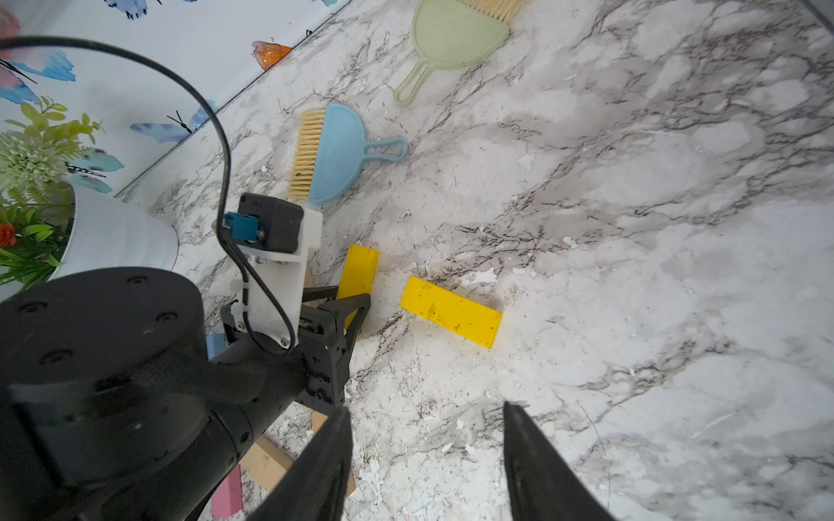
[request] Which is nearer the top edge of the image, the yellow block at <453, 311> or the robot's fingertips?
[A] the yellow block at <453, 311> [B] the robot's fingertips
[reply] [A]
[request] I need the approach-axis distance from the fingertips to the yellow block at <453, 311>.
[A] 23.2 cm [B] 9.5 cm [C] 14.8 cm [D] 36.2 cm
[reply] [C]
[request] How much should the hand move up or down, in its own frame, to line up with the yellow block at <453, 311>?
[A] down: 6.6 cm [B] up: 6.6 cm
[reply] [A]
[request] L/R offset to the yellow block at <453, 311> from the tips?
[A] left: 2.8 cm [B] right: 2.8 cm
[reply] [B]
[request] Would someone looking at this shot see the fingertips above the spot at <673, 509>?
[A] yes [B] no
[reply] [A]
